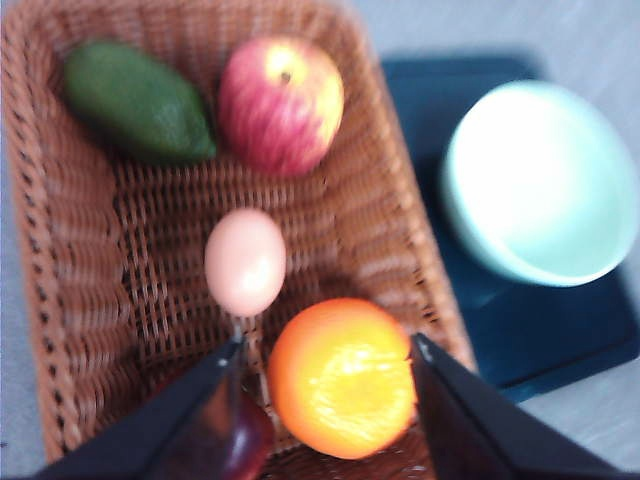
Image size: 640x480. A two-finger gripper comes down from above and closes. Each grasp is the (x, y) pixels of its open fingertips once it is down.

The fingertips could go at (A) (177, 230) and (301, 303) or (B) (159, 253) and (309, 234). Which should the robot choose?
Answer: B

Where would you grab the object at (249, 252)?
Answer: [[184, 268], [295, 267]]

